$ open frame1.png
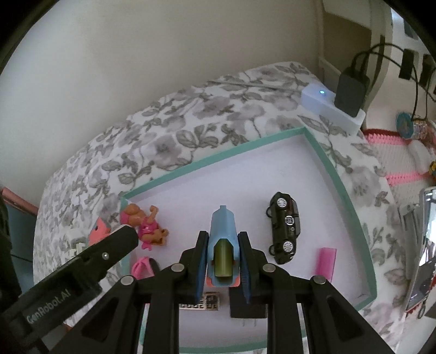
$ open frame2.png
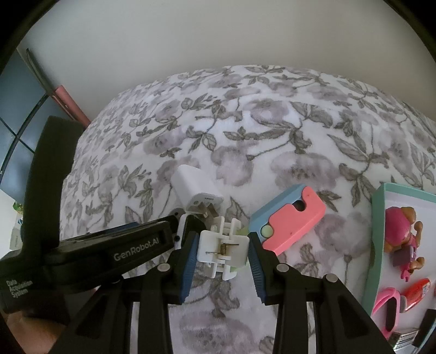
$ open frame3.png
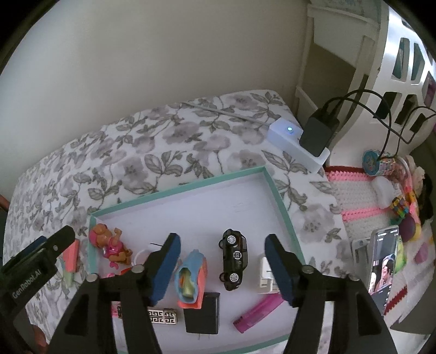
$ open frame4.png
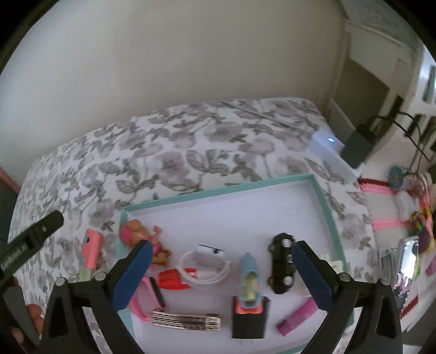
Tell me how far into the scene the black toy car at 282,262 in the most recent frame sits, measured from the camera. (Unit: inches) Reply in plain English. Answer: Along the camera's viewing axis, the black toy car at 282,262 in the most recent frame is 6.7 inches out.
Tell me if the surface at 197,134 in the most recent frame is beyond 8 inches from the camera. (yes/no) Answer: yes
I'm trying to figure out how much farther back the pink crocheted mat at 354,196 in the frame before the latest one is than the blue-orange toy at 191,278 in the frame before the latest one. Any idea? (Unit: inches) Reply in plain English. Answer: The extra depth of the pink crocheted mat at 354,196 in the frame before the latest one over the blue-orange toy at 191,278 in the frame before the latest one is 4.3 inches.
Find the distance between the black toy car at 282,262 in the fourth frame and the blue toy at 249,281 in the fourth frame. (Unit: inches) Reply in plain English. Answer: The estimated distance from the blue toy at 249,281 in the fourth frame to the black toy car at 282,262 in the fourth frame is 2.4 inches.
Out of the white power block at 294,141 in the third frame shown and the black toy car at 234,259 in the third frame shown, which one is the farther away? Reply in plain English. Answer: Of the two, the white power block at 294,141 in the third frame shown and the black toy car at 234,259 in the third frame shown, the farther is the white power block.
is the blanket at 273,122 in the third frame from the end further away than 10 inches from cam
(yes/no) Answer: no
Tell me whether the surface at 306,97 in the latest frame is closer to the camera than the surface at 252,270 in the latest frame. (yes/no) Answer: no
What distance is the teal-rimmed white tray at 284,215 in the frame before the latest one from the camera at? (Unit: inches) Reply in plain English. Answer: The distance from the camera to the teal-rimmed white tray at 284,215 in the frame before the latest one comes out to 8.2 inches.
